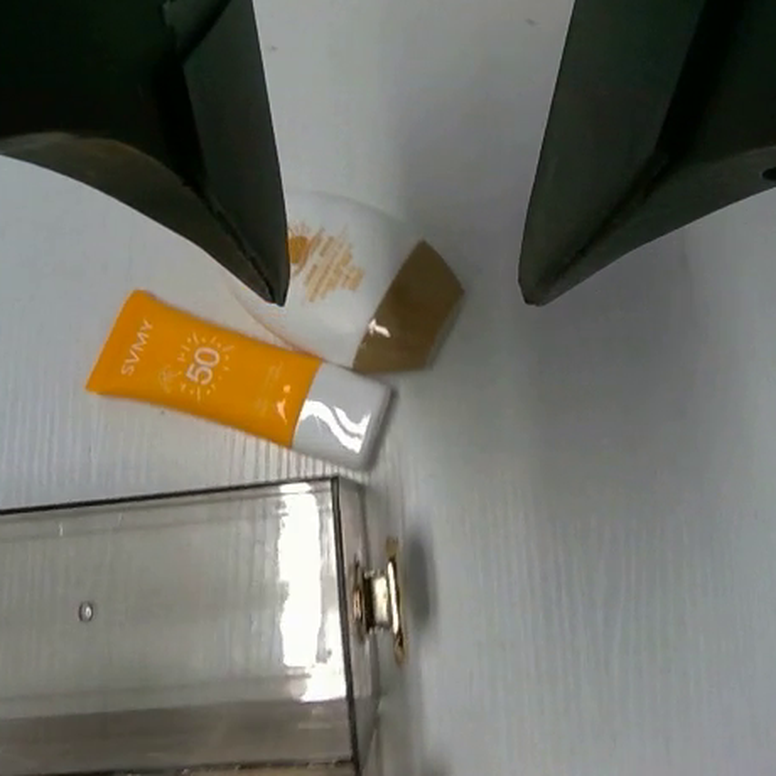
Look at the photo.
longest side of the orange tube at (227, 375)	12 centimetres
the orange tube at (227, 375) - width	3 centimetres
